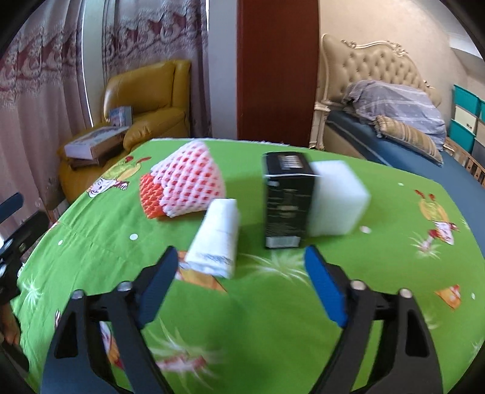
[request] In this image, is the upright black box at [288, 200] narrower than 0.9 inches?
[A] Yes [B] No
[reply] [B]
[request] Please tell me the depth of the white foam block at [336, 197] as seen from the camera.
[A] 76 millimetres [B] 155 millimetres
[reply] [B]
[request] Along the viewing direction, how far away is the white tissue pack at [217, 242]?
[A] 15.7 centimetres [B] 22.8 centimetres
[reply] [A]
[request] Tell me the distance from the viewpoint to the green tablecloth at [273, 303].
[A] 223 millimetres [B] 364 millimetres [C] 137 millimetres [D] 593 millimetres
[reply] [C]
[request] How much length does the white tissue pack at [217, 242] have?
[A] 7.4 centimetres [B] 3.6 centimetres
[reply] [A]
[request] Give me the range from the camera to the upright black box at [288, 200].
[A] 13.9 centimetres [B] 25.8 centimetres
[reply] [A]
